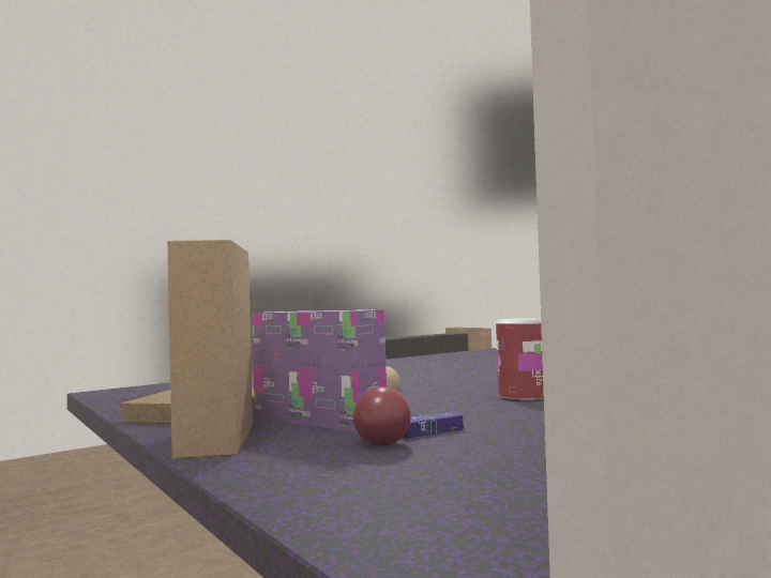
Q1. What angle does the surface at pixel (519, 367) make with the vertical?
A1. 0 deg

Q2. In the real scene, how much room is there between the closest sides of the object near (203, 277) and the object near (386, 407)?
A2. 11.2 cm

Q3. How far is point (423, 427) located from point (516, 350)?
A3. 23.1 cm

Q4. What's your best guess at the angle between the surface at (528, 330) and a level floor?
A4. 90 deg

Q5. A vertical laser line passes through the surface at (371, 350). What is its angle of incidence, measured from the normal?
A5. 90 deg

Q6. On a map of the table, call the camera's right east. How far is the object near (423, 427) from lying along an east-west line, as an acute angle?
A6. 27 deg

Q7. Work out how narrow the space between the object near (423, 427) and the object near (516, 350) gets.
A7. 16.7 cm

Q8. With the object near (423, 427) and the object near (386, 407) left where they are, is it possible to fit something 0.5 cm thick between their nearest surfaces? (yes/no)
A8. Yes

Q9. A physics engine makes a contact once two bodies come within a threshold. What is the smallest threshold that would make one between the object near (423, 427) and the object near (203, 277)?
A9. 15.8 cm

